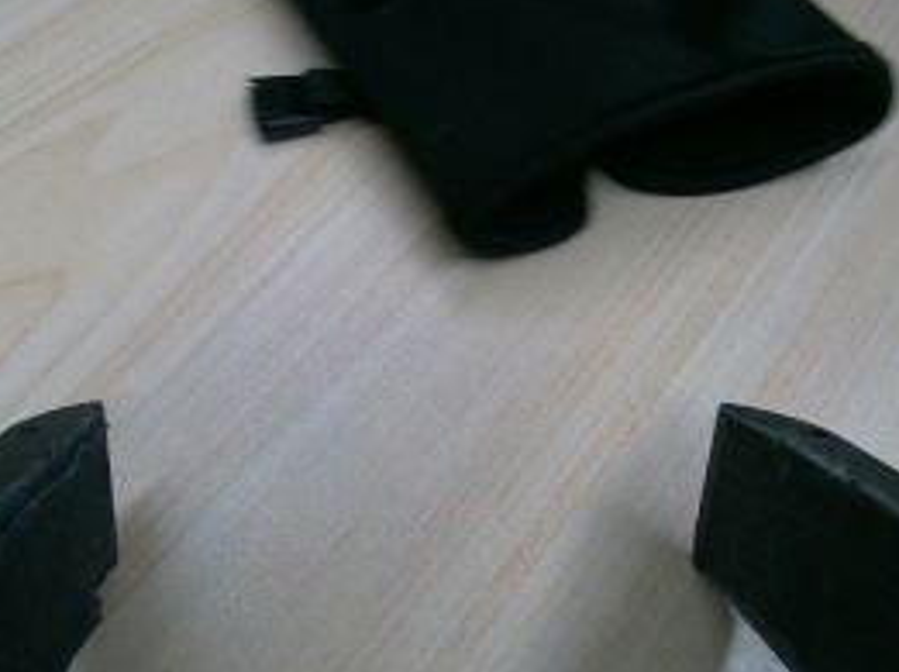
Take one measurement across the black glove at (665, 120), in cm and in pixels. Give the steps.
Actual size ≈ 11.3 cm
Edge pixels: (263, 120), (883, 120)
Size in pixels = 883 - 263 = 620 px
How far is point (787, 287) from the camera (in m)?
0.13
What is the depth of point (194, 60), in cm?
15.2
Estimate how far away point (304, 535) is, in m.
0.11
